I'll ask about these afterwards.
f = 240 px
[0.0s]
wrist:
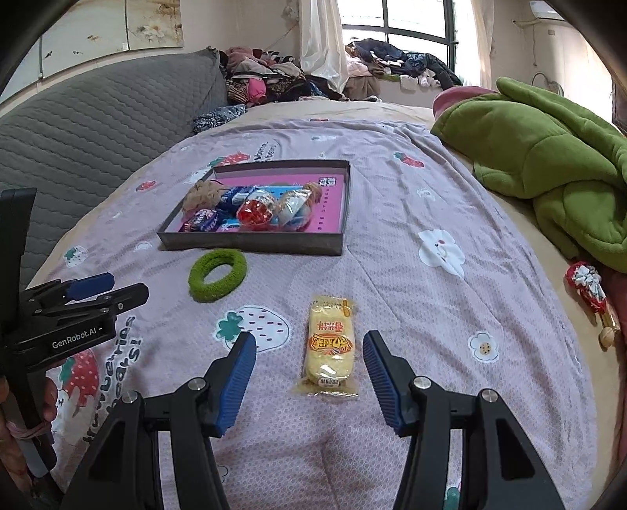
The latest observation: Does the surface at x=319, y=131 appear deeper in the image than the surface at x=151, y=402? Yep
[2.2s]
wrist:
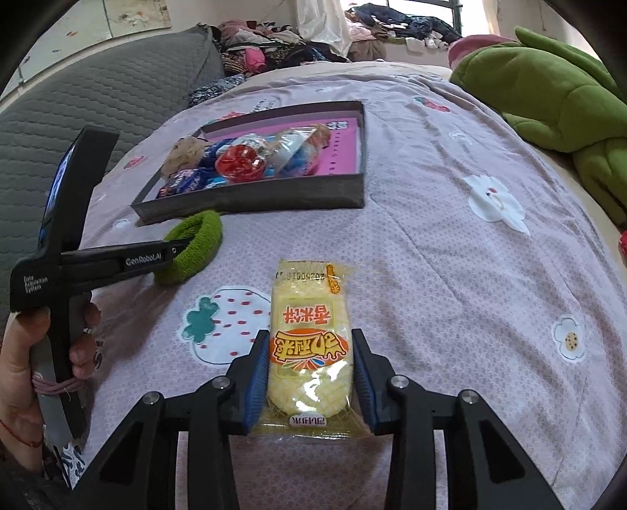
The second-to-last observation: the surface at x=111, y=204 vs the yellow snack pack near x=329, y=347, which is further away The surface at x=111, y=204 is more distant.
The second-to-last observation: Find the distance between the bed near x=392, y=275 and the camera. The bed near x=392, y=275 sits about 10.6 inches away.
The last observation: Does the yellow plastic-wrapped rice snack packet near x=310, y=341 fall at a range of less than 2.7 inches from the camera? Nope
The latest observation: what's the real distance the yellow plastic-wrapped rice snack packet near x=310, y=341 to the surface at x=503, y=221 approx 7.6 inches
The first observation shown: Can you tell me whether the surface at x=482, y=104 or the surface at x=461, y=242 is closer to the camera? The surface at x=461, y=242, by the look of it.
